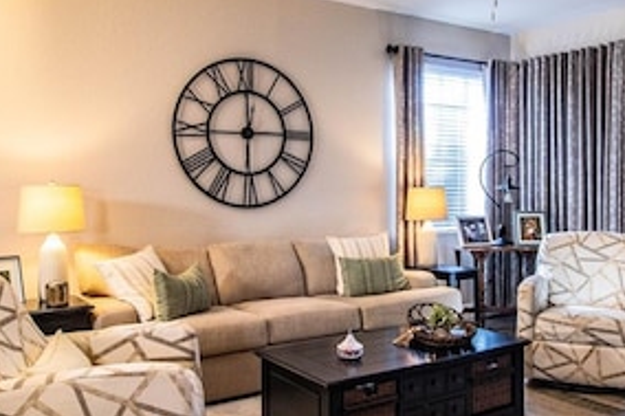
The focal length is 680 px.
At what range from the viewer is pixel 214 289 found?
15.6ft

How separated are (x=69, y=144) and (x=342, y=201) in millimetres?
2153

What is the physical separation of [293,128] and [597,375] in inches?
114

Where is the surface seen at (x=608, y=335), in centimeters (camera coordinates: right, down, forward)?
(180, 77, 395)

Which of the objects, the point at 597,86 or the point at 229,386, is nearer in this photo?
the point at 229,386

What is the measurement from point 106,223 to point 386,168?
2379 millimetres

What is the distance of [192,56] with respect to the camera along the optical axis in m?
5.04

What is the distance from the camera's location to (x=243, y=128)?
17.2 feet

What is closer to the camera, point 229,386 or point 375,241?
point 229,386

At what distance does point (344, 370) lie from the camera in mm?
3141

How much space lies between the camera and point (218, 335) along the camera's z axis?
13.5ft

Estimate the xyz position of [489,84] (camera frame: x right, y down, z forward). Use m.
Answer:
(1.74, -1.20, 6.47)

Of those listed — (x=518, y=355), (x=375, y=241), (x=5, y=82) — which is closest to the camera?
(x=518, y=355)

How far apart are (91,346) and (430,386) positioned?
1565 millimetres

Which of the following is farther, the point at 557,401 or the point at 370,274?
the point at 370,274

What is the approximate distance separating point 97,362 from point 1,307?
0.46 m

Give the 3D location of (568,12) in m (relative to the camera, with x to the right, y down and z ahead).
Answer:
(2.29, -1.74, 5.82)

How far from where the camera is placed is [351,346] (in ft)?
10.9

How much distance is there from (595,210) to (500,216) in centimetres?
103

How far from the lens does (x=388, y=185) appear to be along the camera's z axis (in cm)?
592

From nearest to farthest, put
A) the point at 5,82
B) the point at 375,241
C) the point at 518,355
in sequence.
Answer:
the point at 518,355, the point at 5,82, the point at 375,241

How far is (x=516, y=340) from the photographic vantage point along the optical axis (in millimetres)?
3602

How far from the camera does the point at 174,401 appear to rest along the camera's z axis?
246 cm
